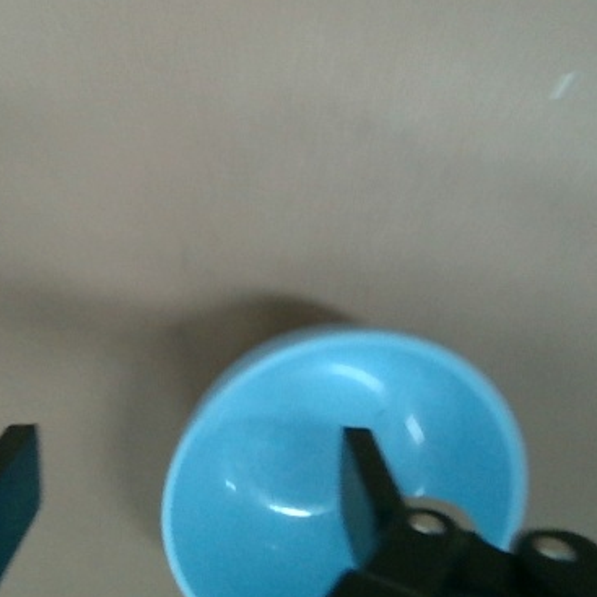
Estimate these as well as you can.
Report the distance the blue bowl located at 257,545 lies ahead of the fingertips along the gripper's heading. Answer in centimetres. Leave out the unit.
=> 8.2
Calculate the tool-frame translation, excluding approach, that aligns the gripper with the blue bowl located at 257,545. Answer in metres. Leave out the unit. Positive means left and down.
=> [-0.022, 0.070]
